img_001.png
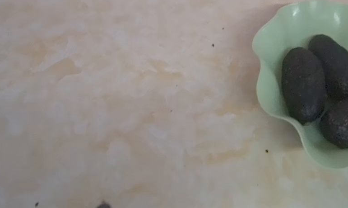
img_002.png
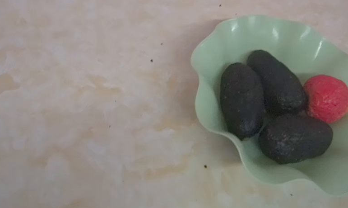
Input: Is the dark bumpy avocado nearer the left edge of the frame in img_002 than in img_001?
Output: yes
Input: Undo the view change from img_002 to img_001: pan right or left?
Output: right
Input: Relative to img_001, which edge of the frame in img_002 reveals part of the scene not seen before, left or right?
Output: right
